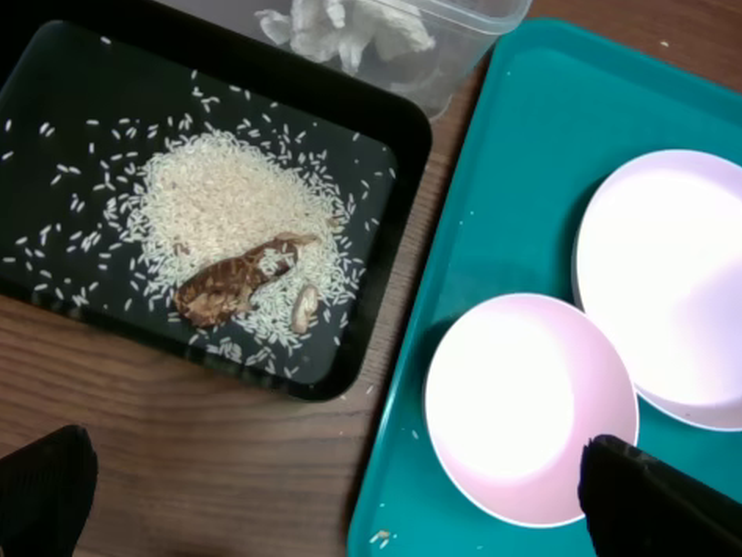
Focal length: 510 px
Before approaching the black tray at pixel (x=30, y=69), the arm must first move 19.2 cm to the left and 4.9 cm up.
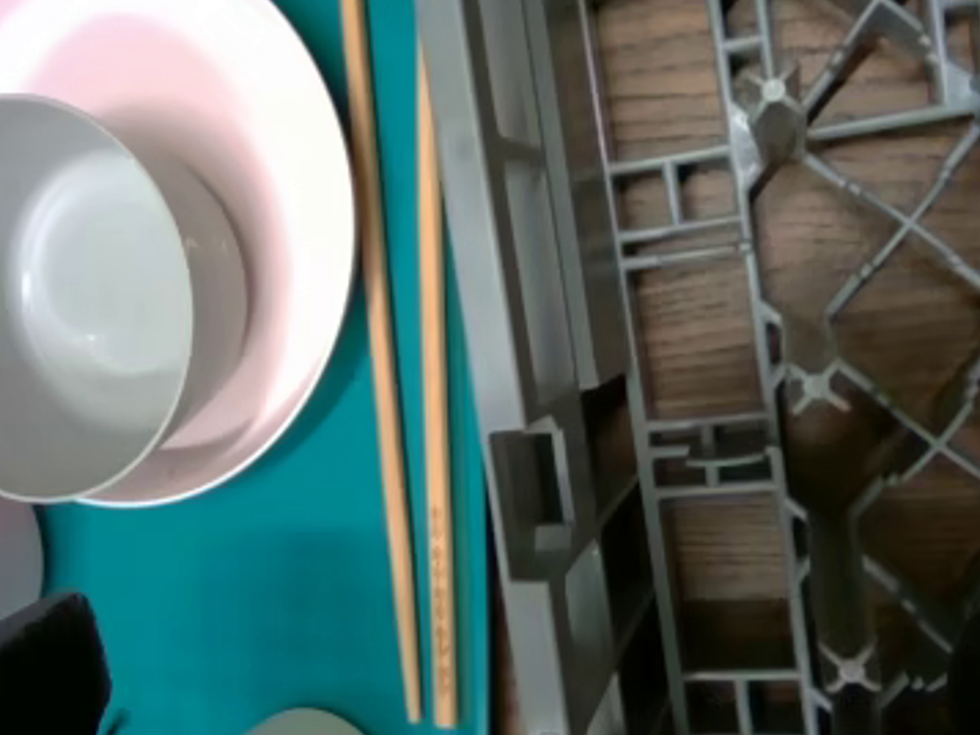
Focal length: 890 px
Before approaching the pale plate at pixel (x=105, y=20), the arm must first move 13.7 cm to the left and 4.0 cm up.
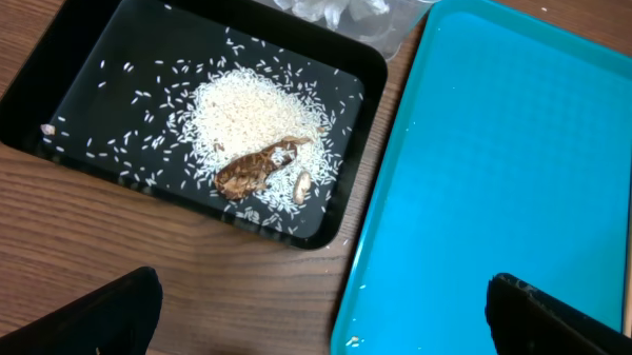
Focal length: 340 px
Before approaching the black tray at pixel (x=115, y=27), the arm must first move 19.3 cm to the left and 4.9 cm up.
